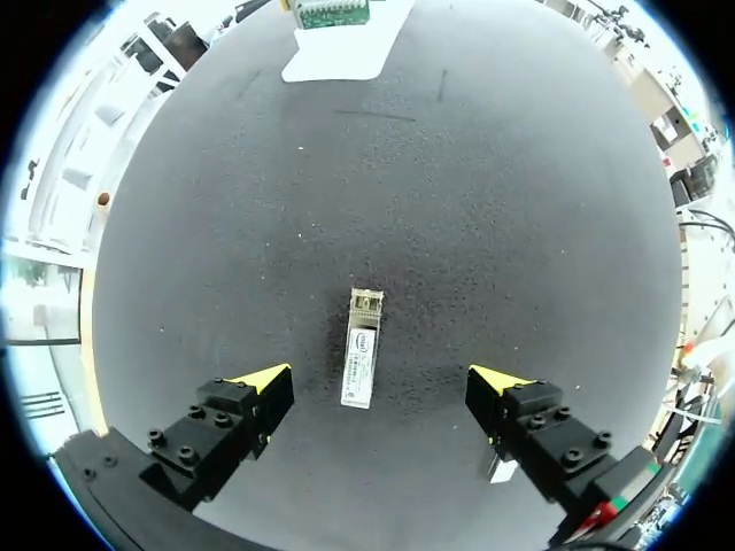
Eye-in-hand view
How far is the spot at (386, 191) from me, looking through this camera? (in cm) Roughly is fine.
12

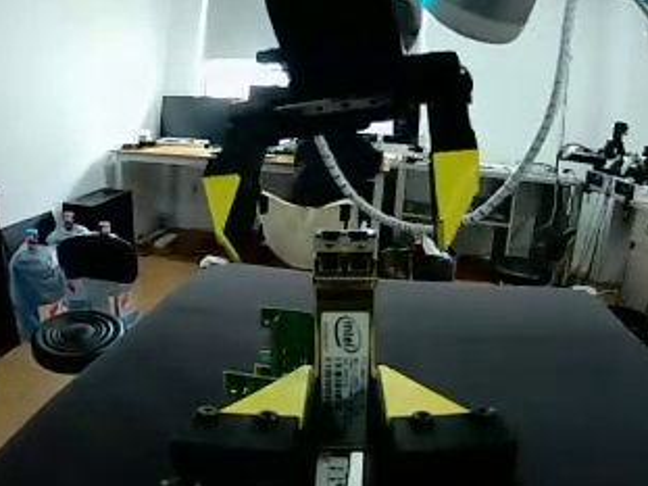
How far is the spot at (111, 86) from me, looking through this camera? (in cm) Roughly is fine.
251

